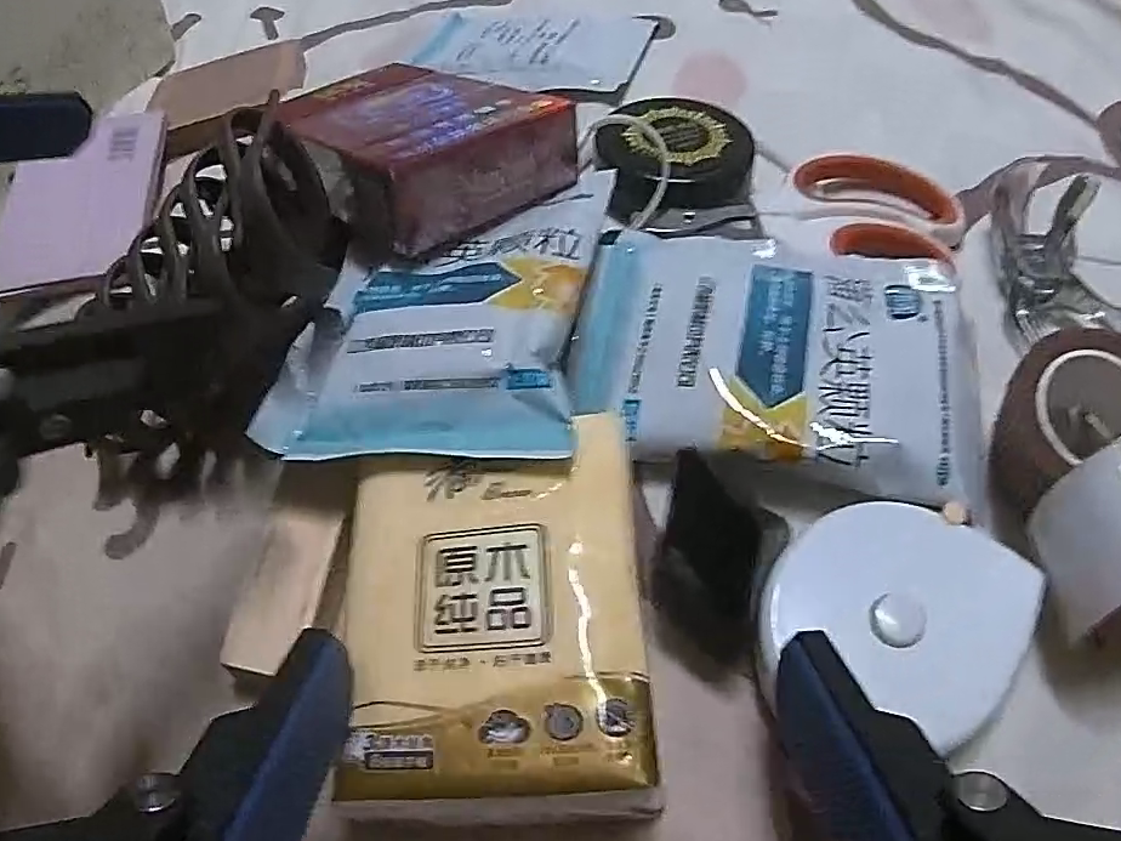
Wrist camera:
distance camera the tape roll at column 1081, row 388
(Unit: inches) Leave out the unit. 5.1
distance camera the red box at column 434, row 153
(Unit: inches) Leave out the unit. 6.4
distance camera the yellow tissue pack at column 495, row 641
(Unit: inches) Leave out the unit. 4.6
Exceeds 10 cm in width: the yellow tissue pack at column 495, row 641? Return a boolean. false
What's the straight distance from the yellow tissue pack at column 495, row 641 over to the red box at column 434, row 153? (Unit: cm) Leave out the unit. 11.0
